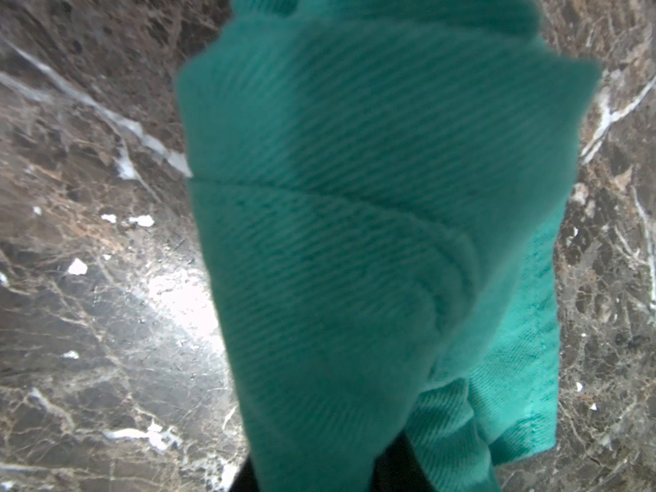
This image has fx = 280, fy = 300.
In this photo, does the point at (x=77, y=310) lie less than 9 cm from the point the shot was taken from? no
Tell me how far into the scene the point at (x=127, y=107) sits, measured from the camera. 10.8 cm
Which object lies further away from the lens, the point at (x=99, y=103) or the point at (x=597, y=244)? the point at (x=597, y=244)
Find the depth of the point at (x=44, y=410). 12.5 cm
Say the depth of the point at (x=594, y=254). 17.7 cm
